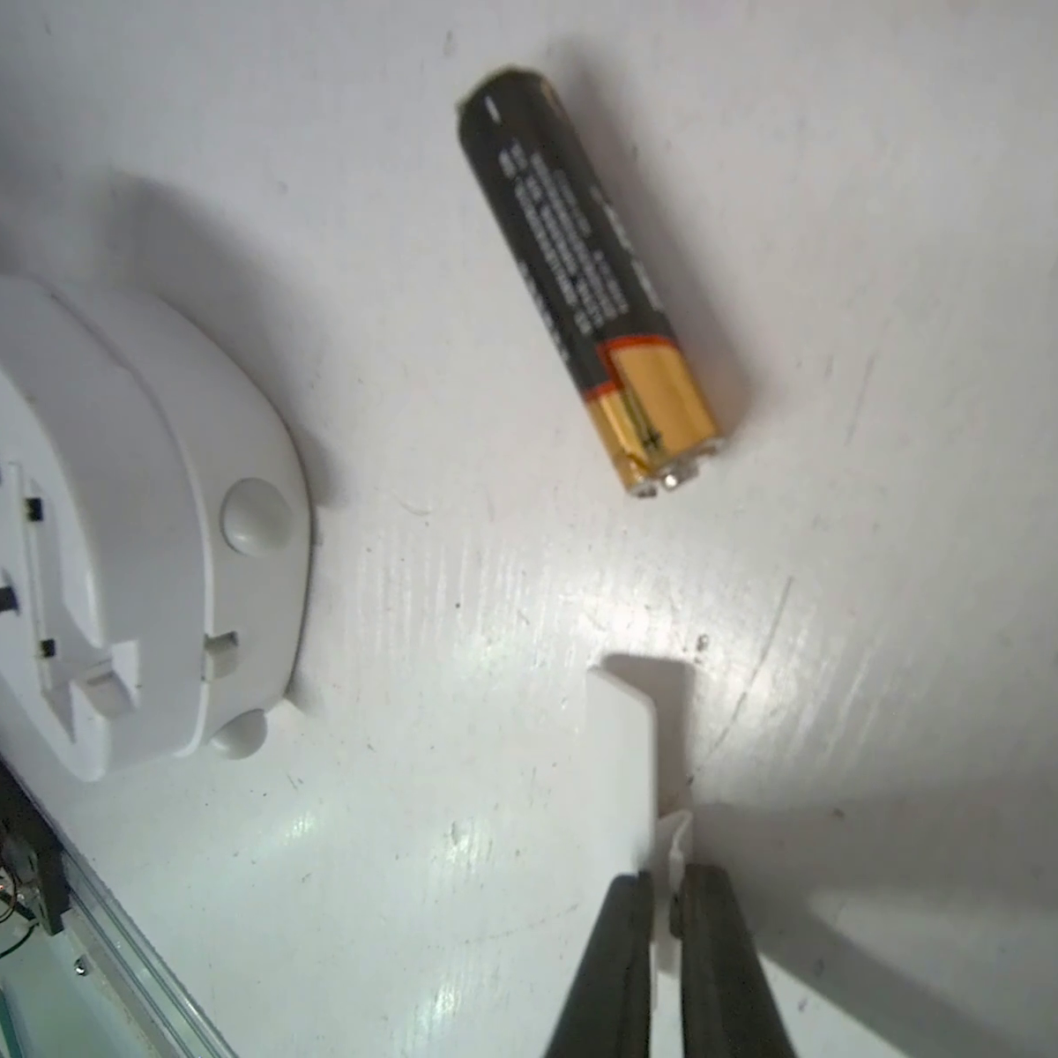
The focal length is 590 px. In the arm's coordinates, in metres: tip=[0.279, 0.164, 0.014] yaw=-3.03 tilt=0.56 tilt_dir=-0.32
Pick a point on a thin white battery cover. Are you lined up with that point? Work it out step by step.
Thin white battery cover: pixel (643, 733)
Going straight down, the gripper lands at: (636, 881)
Gap right in the image ≈ 0.000 m
Gap up in the image ≈ 0.024 m
Image right, in the arm's axes = (cos(yaw), sin(yaw)) = (cos(-3.03), sin(-3.03)) = (-0.994, -0.111)
Image up, in the arm's axes = (-sin(yaw), cos(yaw)) = (0.111, -0.994)
Move = gap right · image right + gap up · image up = 0.000 · (-0.994, -0.111) + 0.024 · (0.111, -0.994) = (0.003, -0.024) m
New position = tip + move = (0.279, 0.164) + (0.003, -0.024) = (0.282, 0.140) m
Distance to move = √(0.003² + (-0.024)²) = 0.024 m
Lined up (within 0.02 m)? 0.024 ≥ 0.02, so no
